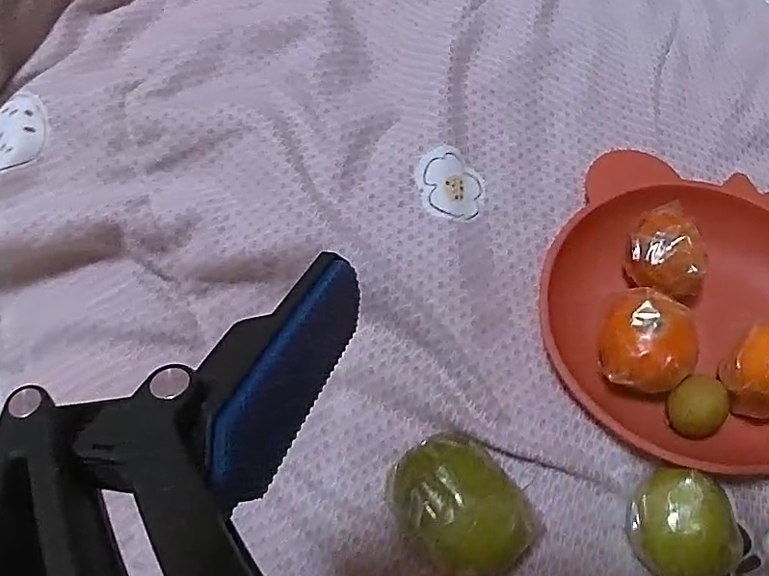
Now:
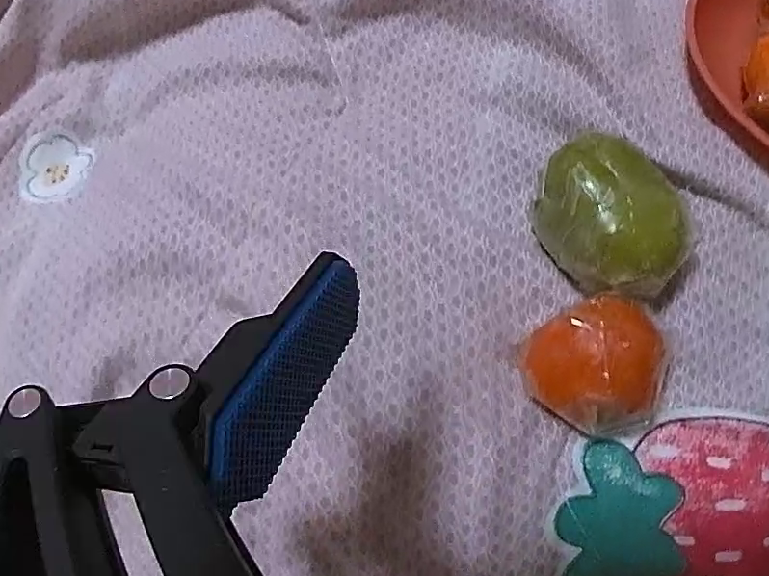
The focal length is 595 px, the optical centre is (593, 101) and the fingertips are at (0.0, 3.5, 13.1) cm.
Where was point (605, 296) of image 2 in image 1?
out of view
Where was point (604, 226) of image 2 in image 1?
[446, 540]
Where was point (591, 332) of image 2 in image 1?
out of view
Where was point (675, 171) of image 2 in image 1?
[522, 453]
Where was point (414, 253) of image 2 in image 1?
[288, 536]
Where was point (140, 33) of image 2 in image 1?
[21, 273]
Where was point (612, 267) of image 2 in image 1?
[457, 565]
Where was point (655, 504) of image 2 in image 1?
out of view
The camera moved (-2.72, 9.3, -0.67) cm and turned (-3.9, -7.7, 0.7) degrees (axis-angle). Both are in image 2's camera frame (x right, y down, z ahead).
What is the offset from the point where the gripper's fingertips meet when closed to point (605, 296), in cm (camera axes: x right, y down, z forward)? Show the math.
In image 1: out of view, so can't triangulate
Estimated depth ≈ 16.2 cm
Right of the camera ≈ 0.3 cm
Down from the camera ≈ 5.5 cm
From the fingertips = (right, down, depth) − fingertips = (0.3, 5.5, 16.2) − (0.0, 3.5, 13.1) = (0.3, 2.0, 3.1) cm
Would the fingertips close on that exact spot? no
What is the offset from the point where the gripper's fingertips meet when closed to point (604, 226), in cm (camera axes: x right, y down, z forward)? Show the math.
In image 1: (446, 540)
Lens distortion: too large to triangulate
Estimated depth ≈ 17.0 cm
Right of the camera = (x − centre x) × depth ÷ focal length = (604 − 593) × 17.0 ÷ 595 = 0.3 cm
Down from the camera = (y − centre y) × depth ÷ focal length = (226 − 101) × 17.0 ÷ 595 = 3.6 cm
From the fingertips = (right, down, depth) − fingertips = (0.3, 3.6, 17.0) − (0.0, 3.5, 13.1) = (0.3, 0.1, 3.9) cm
Would the fingertips close on that exact spot? no
